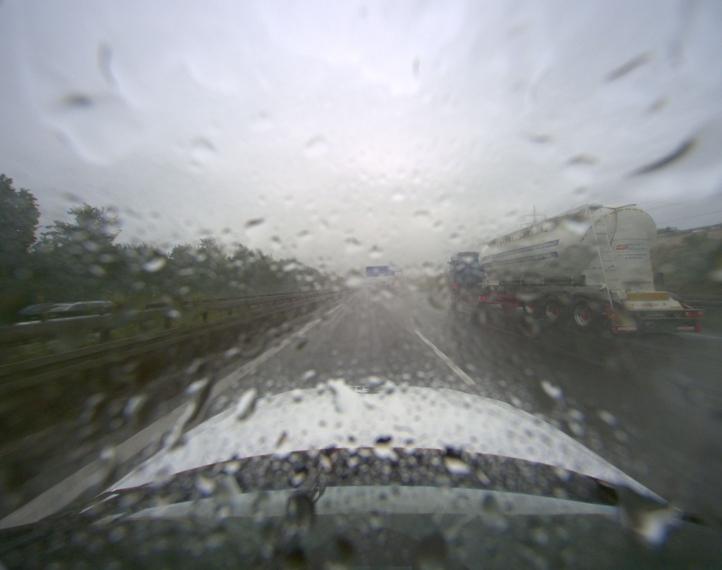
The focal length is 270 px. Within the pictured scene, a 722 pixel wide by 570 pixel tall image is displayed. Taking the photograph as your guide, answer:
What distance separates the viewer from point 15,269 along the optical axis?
887 inches

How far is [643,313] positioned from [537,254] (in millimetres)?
3855

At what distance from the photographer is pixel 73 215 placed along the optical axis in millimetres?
30889

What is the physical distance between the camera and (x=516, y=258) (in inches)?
453

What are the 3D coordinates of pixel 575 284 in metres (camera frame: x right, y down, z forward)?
(6.40, 0.02, 8.26)

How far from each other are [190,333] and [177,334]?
0.67m

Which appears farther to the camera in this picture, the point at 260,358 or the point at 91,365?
the point at 260,358

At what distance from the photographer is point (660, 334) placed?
6.39 meters

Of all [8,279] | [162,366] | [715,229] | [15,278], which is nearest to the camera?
[162,366]

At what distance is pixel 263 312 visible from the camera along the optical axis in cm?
1027

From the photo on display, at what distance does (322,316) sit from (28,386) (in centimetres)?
1102

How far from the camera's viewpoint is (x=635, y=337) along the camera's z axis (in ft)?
22.5

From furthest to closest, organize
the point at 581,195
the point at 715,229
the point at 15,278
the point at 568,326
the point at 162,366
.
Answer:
the point at 15,278
the point at 715,229
the point at 568,326
the point at 581,195
the point at 162,366

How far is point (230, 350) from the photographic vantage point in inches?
268

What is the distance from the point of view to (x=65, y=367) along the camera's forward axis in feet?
11.8

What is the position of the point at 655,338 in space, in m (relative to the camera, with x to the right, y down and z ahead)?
(6.96, 1.32, 6.49)

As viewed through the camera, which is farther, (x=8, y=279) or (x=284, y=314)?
(x=8, y=279)

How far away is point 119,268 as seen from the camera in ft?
101

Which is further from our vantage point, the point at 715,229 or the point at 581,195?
the point at 715,229

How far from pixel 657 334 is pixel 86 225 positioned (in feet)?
152

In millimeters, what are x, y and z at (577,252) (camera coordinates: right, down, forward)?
(6440, -933, 8238)

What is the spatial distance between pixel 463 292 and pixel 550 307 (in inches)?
343

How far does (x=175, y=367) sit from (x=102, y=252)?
117 feet
